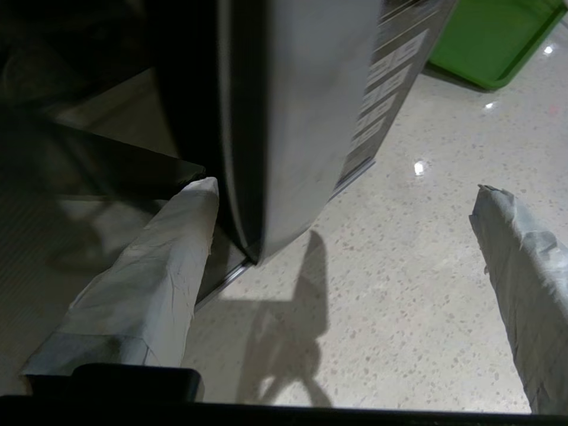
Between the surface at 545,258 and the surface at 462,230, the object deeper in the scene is the surface at 462,230.
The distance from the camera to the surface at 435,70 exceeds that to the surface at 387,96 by 16.3 centimeters.
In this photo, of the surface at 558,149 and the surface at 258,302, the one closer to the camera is the surface at 258,302.
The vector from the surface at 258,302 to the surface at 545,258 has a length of 19.5 centimeters.
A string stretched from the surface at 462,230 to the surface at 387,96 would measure 15.2 centimeters.
